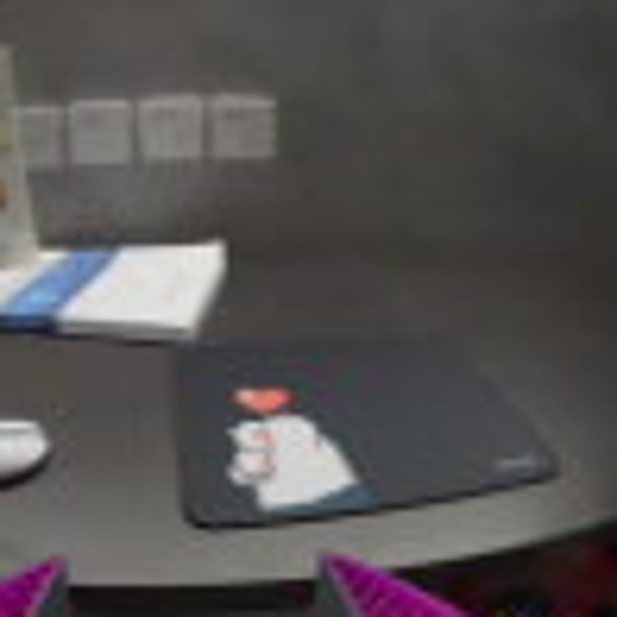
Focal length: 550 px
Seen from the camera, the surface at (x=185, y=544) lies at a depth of 30 centimeters.
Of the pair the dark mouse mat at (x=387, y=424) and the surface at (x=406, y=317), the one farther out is the surface at (x=406, y=317).
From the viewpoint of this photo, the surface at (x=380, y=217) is 87 centimeters away.
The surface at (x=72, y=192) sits 74 centimeters from the camera.
